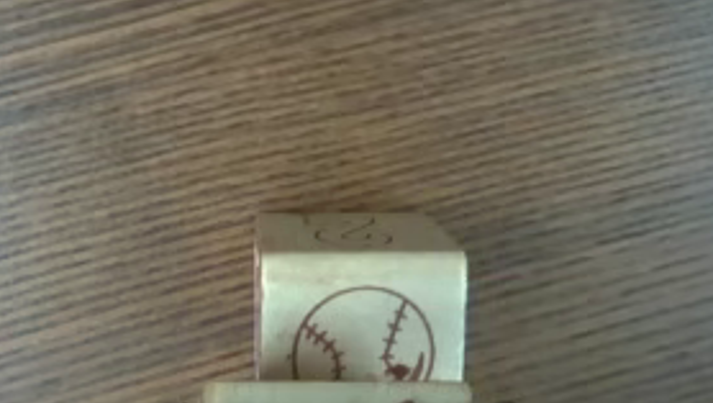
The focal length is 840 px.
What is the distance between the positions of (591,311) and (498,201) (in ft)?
0.094

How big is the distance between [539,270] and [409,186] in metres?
0.030

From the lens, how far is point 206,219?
14.8cm

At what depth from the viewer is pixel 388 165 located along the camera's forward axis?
0.496ft

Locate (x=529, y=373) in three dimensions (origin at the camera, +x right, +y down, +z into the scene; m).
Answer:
(0.033, 0.033, 0.162)

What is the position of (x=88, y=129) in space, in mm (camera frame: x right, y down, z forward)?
(-46, -13, 143)

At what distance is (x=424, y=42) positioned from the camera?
148 millimetres

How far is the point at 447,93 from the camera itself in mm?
150

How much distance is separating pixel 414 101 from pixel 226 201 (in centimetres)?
3.8

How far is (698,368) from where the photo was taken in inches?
6.55

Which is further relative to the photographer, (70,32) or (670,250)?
(670,250)

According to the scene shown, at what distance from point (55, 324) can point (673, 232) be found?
4.57 inches

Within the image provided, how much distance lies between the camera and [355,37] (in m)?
0.146

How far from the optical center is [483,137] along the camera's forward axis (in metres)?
0.152

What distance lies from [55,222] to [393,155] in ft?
0.199

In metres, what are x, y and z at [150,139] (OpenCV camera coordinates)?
(-0.036, -0.011, 0.145)

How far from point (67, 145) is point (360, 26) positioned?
0.055 m

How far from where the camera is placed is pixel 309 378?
115 millimetres

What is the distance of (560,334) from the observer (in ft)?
0.529
